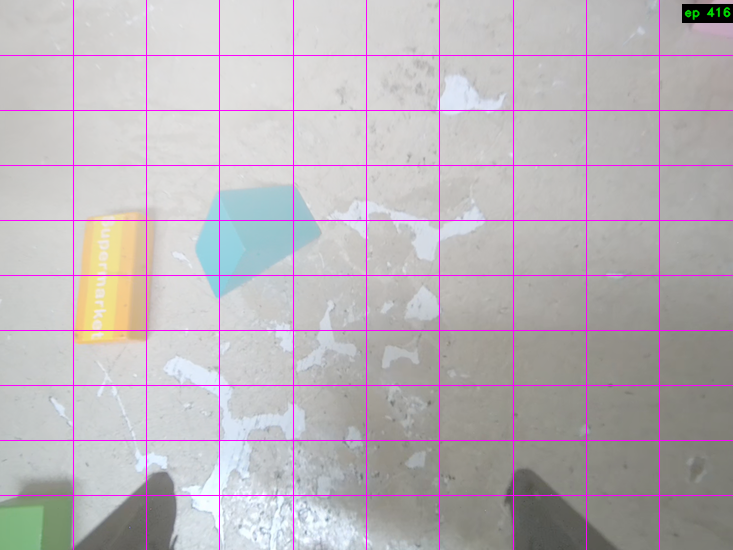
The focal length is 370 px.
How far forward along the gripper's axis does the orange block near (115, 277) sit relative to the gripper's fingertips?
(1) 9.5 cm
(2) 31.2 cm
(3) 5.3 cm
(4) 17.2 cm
(1)
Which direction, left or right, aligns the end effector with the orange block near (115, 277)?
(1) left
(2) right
(1)
